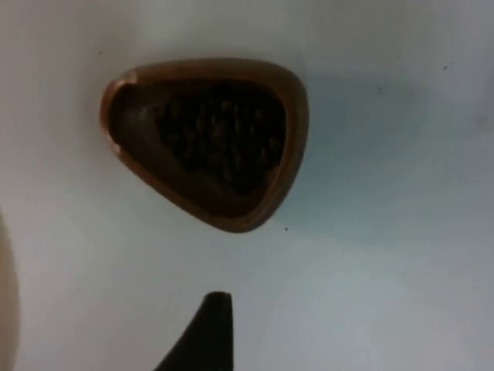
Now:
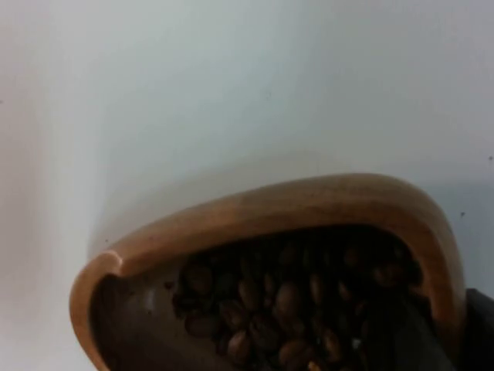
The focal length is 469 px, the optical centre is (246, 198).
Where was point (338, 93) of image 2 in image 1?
[316, 14]
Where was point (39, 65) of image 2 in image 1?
out of view
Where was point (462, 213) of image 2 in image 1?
[380, 87]
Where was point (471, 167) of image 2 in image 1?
[386, 60]
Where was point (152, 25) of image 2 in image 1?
out of view
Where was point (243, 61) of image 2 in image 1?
out of view
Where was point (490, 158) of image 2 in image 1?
[397, 55]
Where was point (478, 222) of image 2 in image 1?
[388, 92]
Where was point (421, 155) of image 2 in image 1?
[359, 52]
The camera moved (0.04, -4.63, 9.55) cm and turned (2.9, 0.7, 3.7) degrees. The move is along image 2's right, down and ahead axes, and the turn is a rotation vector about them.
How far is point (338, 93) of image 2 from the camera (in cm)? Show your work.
Match in image 1: (316, 14)
Lens distortion: small
Without the rotation = (316, 14) rotated by (-2.9, -0.7, -3.7) degrees = (298, 37)
Shift in y = 37 - 93 = -56 px
Pixels from centre = 37 - 198 = -161 px
Depth = (focal length * move down - pixels from centre * move ahead) / shift = (469 * (-4.63) - (-161) * 9.55) / (-56) = (-2171.47 - (-1537.55)) / (-56) = -633.92 / (-56) = 11.3 cm
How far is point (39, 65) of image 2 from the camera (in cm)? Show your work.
Match in image 1: out of view, so can't triangulate
Estimated depth: about 12.6 cm
